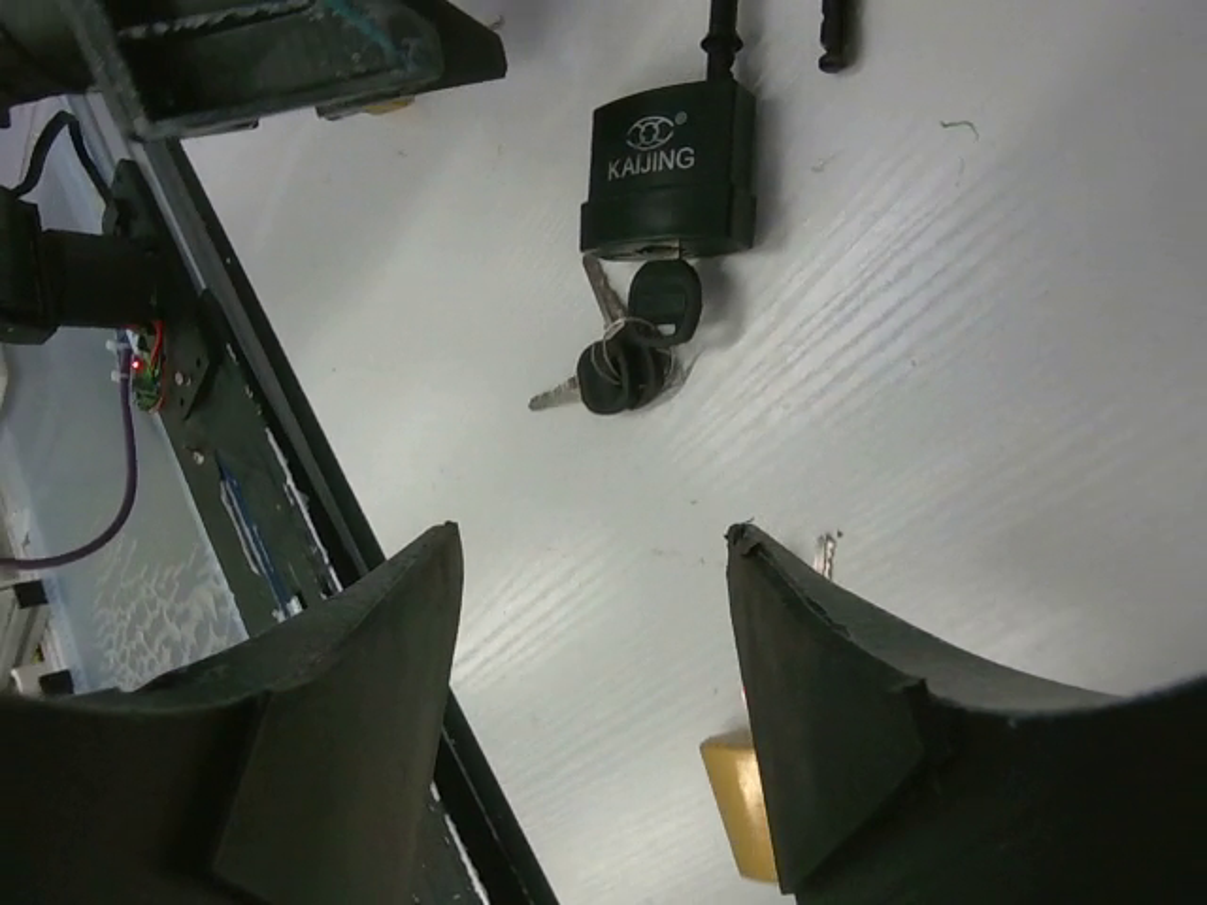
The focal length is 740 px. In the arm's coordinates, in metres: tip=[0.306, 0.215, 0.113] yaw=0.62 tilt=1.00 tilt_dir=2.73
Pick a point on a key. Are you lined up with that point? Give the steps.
Key: pixel (664, 293)
Where the gripper would land if lowered straight down: (801, 487)
Offset right in the picture ≈ -0.039 m
Offset up in the picture ≈ 0.061 m
Picture right, in the arm's axes = (cos(yaw), sin(yaw)) = (cos(0.62), sin(0.62)) = (0.814, 0.581)
Picture up, in the arm's axes = (-sin(yaw), cos(yaw)) = (-0.581, 0.814)
Move = offset right × picture right + offset up × picture up = -0.039 × (0.814, 0.581) + 0.061 × (-0.581, 0.814) = (-0.067, 0.027) m
Target = tip + move = (0.306, 0.215) + (-0.067, 0.027) = (0.239, 0.242) m
Distance to move = √((-0.067)² + 0.027²) = 0.072 m
Lined up (within 0.02 m)? 0.072 ≥ 0.02, so no
